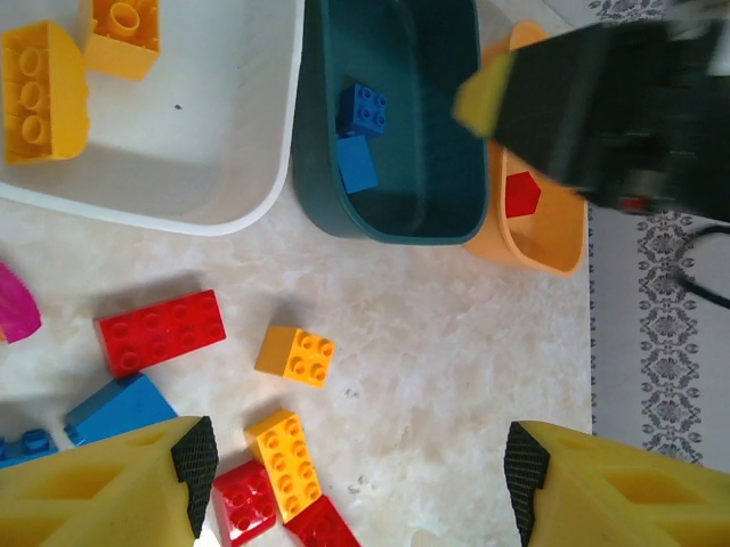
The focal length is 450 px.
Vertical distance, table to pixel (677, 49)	23.6 cm
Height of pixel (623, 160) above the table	21.5 cm
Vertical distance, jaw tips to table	20.6 cm
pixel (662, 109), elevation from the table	23.2 cm
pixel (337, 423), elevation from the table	0.0 cm
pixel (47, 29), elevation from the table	3.8 cm
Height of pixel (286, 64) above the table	5.9 cm
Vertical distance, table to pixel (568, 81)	20.4 cm
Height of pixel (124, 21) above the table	3.9 cm
